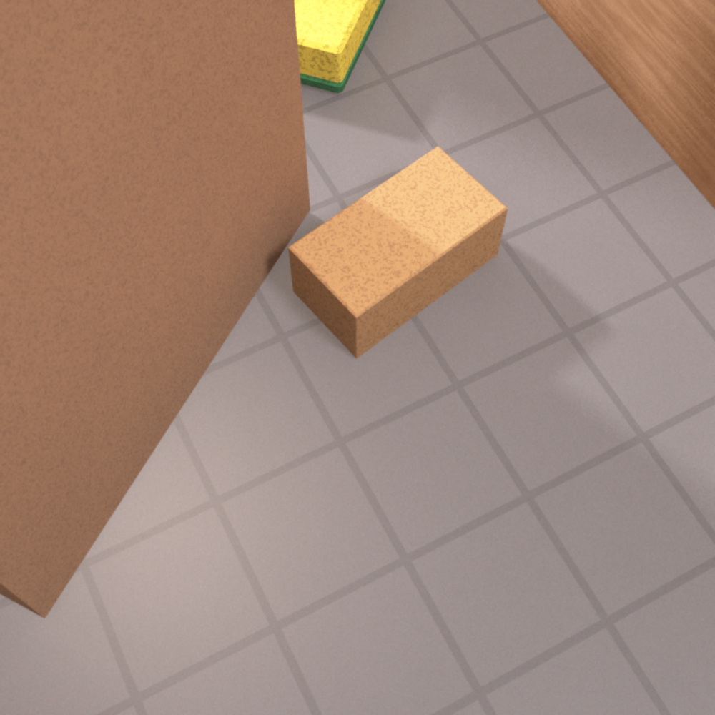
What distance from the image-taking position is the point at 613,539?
1.174 ft

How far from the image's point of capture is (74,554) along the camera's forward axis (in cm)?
34.4

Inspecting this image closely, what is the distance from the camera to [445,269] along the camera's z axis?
38.8 cm

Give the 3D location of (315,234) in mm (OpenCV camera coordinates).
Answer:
(-16, -49, 380)

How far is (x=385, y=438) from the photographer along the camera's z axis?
0.377 meters

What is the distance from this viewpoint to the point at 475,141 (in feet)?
1.465

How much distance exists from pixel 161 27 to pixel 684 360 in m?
0.247

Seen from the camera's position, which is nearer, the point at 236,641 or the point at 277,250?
the point at 236,641

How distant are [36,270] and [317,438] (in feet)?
0.507

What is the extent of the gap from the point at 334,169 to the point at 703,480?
0.679 ft

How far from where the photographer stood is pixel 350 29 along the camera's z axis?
0.441m

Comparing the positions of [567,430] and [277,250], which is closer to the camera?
[567,430]

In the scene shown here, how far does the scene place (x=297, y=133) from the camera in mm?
376

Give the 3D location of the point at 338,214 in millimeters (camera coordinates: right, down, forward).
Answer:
(-8, -57, 385)

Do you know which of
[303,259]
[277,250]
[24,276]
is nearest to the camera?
[24,276]

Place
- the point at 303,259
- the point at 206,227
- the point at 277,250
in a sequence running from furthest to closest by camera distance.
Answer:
the point at 277,250 → the point at 303,259 → the point at 206,227

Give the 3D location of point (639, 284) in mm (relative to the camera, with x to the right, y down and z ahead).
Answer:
(120, -31, 410)

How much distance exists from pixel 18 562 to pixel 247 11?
18.6cm

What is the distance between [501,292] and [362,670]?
0.165 meters

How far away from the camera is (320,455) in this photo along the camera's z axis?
0.374 m

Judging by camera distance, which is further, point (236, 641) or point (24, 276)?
point (236, 641)

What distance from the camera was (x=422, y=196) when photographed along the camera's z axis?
389 millimetres

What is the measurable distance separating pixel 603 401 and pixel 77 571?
21.1cm
